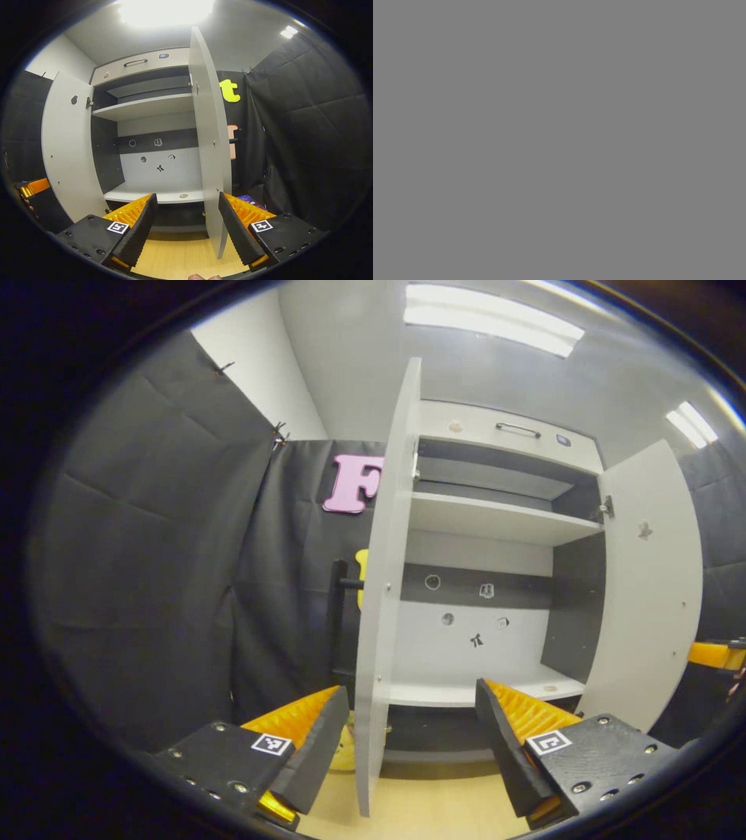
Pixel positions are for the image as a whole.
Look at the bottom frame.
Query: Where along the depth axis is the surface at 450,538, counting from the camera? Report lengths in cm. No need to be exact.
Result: 31
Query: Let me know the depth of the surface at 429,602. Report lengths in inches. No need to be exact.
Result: 12
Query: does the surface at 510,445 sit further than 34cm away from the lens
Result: No
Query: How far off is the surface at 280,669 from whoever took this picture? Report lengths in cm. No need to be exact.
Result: 39
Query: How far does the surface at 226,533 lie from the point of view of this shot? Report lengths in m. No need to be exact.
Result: 0.37
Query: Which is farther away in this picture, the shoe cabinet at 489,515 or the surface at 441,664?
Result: surface at 441,664
